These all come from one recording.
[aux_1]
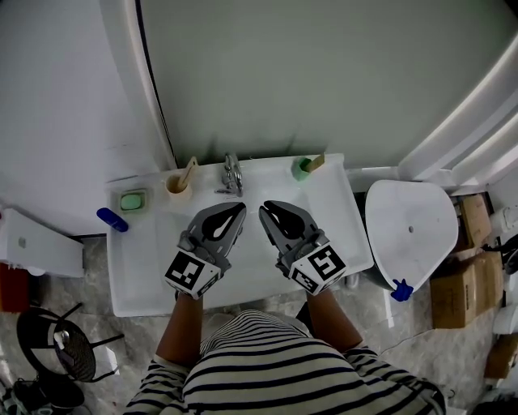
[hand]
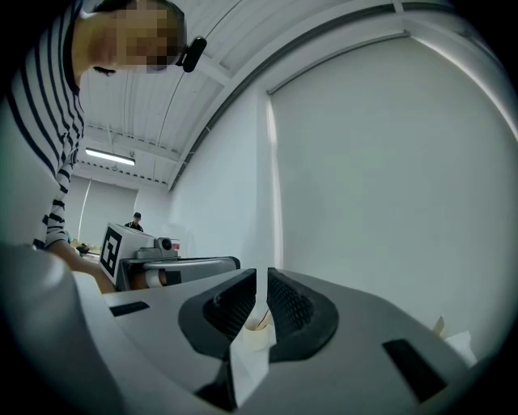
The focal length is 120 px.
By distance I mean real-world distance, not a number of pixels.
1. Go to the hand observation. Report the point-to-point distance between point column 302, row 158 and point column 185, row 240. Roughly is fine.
Looks like 1.25 m.
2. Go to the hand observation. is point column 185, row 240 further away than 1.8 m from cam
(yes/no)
No.
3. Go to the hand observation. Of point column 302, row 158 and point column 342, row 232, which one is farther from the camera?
Farther: point column 302, row 158
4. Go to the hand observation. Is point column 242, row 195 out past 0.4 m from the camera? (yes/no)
Yes.
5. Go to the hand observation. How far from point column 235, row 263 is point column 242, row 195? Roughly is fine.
Estimated: 0.51 m.
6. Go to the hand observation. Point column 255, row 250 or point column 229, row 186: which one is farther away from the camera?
Point column 229, row 186.
